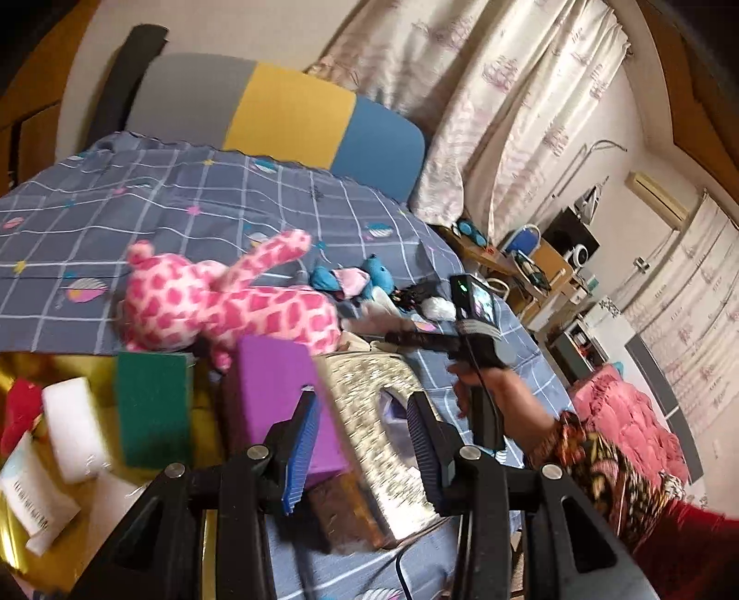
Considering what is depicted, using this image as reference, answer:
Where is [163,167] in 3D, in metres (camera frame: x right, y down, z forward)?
(-0.483, -0.375, 0.486)

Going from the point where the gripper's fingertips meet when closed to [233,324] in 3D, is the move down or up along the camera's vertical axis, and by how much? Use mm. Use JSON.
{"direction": "up", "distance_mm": 33}

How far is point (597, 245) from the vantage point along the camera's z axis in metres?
2.01

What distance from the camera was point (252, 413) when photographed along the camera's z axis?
0.508ft

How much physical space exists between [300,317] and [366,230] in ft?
1.68

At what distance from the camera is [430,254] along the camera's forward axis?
0.72 m

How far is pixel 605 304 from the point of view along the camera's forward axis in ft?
6.90

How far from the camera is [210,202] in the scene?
492 millimetres

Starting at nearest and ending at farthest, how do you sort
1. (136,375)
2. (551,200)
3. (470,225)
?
(136,375)
(470,225)
(551,200)

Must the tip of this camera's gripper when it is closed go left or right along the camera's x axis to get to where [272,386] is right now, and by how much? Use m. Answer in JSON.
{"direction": "left", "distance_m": 0.058}

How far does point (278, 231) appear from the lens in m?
0.56

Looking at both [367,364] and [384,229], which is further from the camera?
[384,229]

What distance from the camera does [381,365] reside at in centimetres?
25.6

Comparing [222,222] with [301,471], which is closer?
[301,471]

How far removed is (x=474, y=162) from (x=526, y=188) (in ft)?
1.50

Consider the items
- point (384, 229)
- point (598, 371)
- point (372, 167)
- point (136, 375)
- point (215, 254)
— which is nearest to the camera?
point (136, 375)

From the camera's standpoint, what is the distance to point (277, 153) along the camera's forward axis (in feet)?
2.53

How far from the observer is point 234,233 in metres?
0.48

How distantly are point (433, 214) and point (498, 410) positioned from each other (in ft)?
3.49

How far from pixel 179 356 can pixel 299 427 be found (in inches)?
6.44

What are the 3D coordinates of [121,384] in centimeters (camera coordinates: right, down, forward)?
(-19.0, 4.9, 16.0)

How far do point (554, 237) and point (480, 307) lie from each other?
2.51 m

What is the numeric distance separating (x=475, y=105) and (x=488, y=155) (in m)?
0.26

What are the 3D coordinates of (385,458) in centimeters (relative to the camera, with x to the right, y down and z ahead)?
(1.7, 9.8, 18.8)

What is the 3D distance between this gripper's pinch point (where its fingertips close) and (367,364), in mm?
119

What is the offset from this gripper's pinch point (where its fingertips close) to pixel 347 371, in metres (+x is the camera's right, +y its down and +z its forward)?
(-0.013, 0.006, 0.103)

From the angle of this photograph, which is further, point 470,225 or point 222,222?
point 470,225
